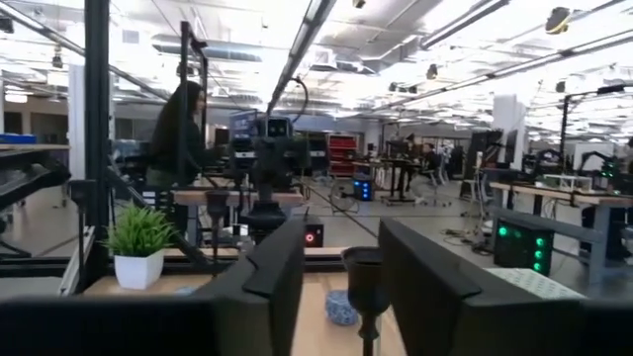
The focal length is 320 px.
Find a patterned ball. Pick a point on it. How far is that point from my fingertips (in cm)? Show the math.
Where the fingertips would meet: at (346, 230), depth ≈ 10.9 cm
Patterned ball: at (341, 312), depth ≈ 52.8 cm
Forward = object depth − fingertip depth = 52.8 − 10.9 = 41.9 cm
Right of the fingertips ≈ 3.3 cm
Down from the fingertips ≈ 20.8 cm
Straight-line distance = √(forward² + right² + down²) = √(41.9² + 3.3² + 20.8²) = 46.9 cm
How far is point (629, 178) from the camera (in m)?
2.85
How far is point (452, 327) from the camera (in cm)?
6.0
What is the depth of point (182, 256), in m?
0.77
